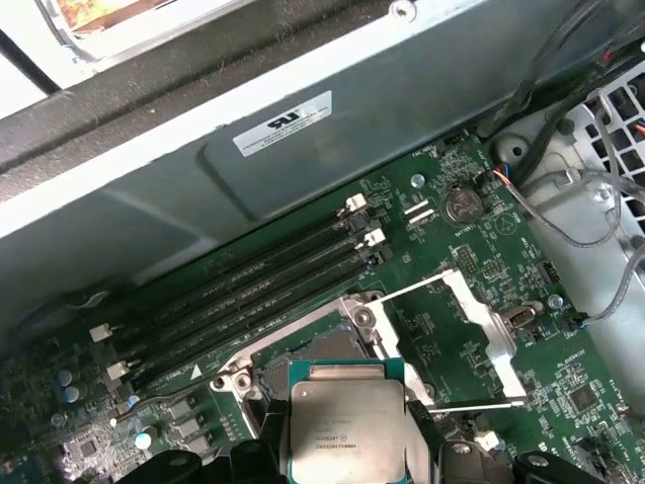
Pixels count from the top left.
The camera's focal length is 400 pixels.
The cpu cover @ 499,341 or the spot at pixel 537,254, farther from camera?

the spot at pixel 537,254

Of the two, the spot at pixel 144,431 and the spot at pixel 305,123, which is closest to the camera?

the spot at pixel 305,123

In this picture, how far from the camera is the spot at pixel 581,284?

around 9.3 in

